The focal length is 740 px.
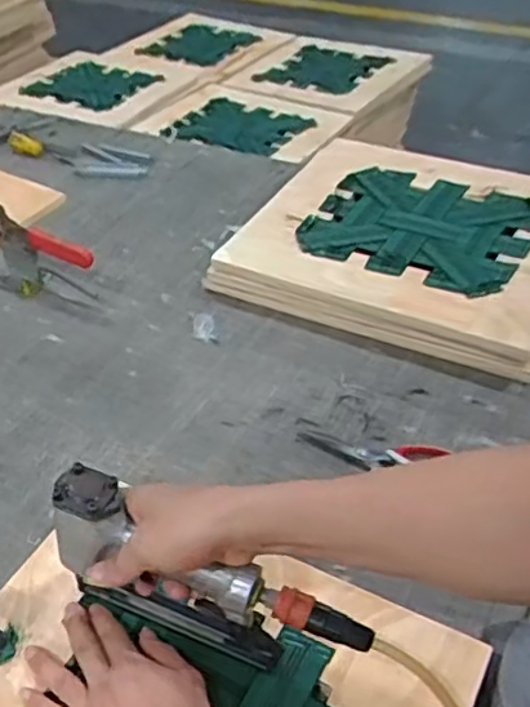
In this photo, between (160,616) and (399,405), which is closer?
(160,616)

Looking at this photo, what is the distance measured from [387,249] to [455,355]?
17.6cm

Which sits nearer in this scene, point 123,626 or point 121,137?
point 123,626

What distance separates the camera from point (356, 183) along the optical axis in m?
1.17

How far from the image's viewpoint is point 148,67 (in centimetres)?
214.9

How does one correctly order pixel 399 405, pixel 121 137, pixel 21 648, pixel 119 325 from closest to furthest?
pixel 21 648
pixel 399 405
pixel 119 325
pixel 121 137

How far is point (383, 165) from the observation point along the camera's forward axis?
1.20m

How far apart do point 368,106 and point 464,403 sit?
124.9cm

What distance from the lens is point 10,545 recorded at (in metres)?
0.69

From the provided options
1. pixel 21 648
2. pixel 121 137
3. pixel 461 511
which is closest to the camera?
pixel 461 511

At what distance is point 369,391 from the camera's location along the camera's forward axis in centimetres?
88.1

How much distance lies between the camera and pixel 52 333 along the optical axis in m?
0.98

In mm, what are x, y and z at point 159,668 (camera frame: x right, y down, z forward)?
(-80, 242, 537)

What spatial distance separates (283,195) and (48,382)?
1.511 feet

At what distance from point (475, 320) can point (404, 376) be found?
0.10 m

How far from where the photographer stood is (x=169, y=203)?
1251 millimetres

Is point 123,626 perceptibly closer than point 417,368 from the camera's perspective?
Yes

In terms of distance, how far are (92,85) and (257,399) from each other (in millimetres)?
1446

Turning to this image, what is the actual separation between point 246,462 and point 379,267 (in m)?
0.34

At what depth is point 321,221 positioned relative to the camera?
3.498 ft

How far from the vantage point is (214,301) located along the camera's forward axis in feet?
3.37

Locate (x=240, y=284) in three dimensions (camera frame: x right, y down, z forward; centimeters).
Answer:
(-3.5, -8.8, 101.1)

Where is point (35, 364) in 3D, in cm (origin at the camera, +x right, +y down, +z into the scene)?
(-29.0, 1.3, 92.0)
